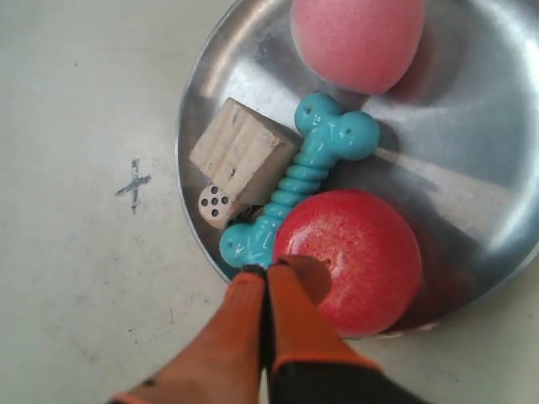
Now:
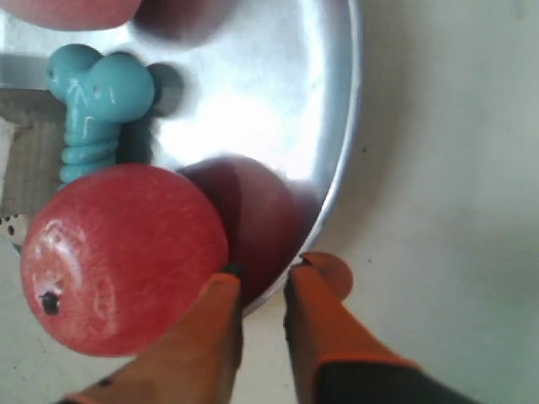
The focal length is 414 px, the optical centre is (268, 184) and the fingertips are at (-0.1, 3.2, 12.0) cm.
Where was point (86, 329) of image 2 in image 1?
[343, 301]
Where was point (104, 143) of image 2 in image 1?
[323, 170]
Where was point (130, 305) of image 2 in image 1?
[382, 294]
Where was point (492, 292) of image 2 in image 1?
out of view
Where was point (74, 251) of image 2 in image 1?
[352, 242]
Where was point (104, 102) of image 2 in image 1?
[344, 142]
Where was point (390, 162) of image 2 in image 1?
out of view
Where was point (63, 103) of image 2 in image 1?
[303, 133]
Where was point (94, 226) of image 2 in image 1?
[368, 230]
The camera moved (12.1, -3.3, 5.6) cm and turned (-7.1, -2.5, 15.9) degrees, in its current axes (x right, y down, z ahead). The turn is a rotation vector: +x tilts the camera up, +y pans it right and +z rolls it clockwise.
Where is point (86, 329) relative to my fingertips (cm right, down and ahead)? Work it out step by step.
In image 1: (343, 301)
Lens distortion: small
Without the rotation = (343, 301) rotated by (7.1, 2.5, -15.9) degrees = (382, 222)
Shift in x = 382 - 86 = 296 px
Pixels from centre = 382 - 268 = 114 px
Depth = (focal length * move right - pixels from centre * move ahead) / shift = (414 * 12.1 - 114 * 5.6) / 296 = (5009.4 - 638.4) / 296 = 4371 / 296 = 14.8 cm
Right of the camera = (x - centre x) * depth / focal length = (86 - 268) * 14.8 / 414 = -6.5 cm
Down from the camera = (y - centre y) * depth / focal length = (329 - 184) * 14.8 / 414 = 5.2 cm
From the fingertips = (right, down, depth) - fingertips = (-6.5, 5.2, 14.8) - (-0.1, 3.2, 12.0) = (-6.4, 2.0, 2.8) cm
Between the fingers? no
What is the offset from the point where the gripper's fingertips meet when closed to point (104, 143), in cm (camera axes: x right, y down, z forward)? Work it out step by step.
In image 1: (323, 170)
Lens distortion: small
Without the rotation = (323, 170) rotated by (7.1, 2.5, -15.9) degrees = (329, 101)
Shift in x = 329 - 104 = 225 px
Pixels from centre = 329 - 268 = 61 px
Depth = (focal length * move right - pixels from centre * move ahead) / shift = (414 * 12.1 - 61 * 5.6) / 225 = (5009.4 - 341.6) / 225 = 4667.8 / 225 = 20.7 cm
Right of the camera = (x - centre x) * depth / focal length = (104 - 268) * 20.7 / 414 = -8.2 cm
Down from the camera = (y - centre y) * depth / focal length = (143 - 184) * 20.7 / 414 = -2.0 cm
From the fingertips = (right, down, depth) - fingertips = (-8.2, -2.0, 20.7) - (-0.1, 3.2, 12.0) = (-8.1, -5.2, 8.7) cm
Between the fingers? no
